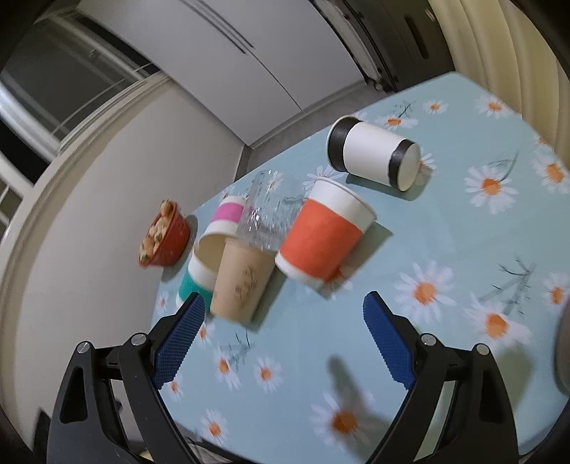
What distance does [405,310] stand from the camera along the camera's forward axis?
157 millimetres

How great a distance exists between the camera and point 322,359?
18.2 cm

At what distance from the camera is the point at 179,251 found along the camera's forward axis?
0.468 meters

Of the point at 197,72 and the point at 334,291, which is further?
the point at 197,72

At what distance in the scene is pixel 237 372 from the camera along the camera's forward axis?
231 mm

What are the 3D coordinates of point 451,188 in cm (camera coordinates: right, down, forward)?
(17.3, -5.0, 17.1)

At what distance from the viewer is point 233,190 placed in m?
0.462

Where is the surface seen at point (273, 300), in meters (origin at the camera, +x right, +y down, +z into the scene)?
(-0.010, 0.075, 0.254)

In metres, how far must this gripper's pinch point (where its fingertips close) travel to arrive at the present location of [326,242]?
0.074

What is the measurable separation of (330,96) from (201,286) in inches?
57.09

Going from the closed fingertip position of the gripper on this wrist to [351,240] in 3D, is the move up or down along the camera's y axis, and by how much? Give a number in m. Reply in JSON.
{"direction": "up", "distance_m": 0.034}

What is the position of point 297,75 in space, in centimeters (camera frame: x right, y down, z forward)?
(9.5, -103.1, 111.8)

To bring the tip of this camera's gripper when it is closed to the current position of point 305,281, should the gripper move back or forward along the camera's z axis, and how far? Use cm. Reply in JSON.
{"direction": "forward", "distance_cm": 6.5}

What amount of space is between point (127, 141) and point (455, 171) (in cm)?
115.1

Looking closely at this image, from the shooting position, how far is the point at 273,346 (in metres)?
0.221

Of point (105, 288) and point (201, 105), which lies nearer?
point (105, 288)

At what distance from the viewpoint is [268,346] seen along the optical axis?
226 millimetres

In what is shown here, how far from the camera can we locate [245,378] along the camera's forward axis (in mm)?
220

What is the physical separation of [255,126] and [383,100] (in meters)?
1.334

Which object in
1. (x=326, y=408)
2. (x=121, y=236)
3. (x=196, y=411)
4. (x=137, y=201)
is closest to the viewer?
(x=326, y=408)

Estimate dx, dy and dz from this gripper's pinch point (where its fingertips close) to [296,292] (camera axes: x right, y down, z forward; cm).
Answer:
(1.4, 2.5, 11.0)

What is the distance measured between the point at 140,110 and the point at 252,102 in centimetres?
74.4

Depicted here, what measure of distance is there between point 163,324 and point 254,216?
17.7 cm

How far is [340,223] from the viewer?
0.179m

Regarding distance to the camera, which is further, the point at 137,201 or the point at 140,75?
the point at 140,75

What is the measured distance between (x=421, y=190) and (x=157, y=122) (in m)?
1.269

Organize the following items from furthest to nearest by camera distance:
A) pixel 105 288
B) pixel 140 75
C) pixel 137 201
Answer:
pixel 140 75
pixel 137 201
pixel 105 288
